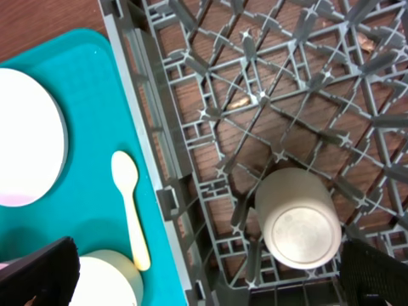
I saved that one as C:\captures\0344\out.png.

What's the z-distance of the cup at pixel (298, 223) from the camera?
201 millimetres

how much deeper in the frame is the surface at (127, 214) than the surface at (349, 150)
62 millimetres

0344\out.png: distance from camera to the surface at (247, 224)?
329 millimetres

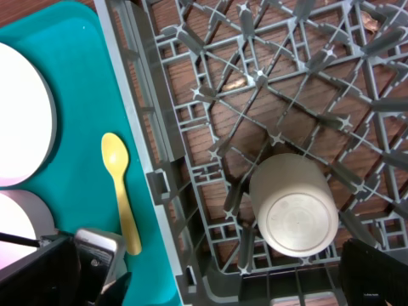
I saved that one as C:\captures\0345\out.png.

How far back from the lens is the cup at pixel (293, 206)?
194 millimetres

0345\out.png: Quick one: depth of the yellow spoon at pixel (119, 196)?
346 millimetres

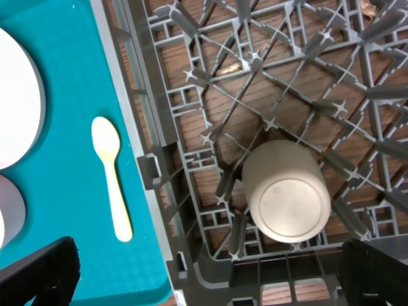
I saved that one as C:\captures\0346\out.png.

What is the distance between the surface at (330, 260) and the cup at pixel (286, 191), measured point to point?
142 millimetres

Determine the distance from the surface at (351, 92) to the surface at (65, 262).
288 millimetres

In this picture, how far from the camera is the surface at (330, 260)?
281 millimetres

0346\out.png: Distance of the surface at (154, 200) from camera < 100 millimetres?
no

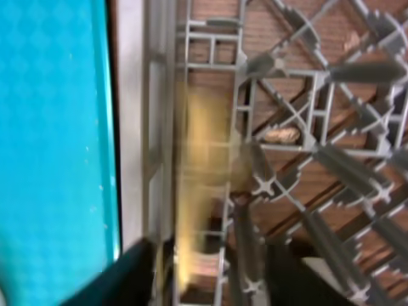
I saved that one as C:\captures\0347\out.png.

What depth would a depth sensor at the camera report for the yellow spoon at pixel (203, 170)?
207 millimetres

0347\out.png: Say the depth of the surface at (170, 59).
141 millimetres

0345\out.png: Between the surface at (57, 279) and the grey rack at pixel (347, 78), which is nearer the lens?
the surface at (57, 279)

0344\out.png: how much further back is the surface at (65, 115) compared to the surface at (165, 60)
57 millimetres

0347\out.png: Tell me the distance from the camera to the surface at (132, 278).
72 millimetres

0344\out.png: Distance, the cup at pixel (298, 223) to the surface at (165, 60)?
225 millimetres

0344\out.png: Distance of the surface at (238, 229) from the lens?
258 millimetres

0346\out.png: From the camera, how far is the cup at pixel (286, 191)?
192 millimetres

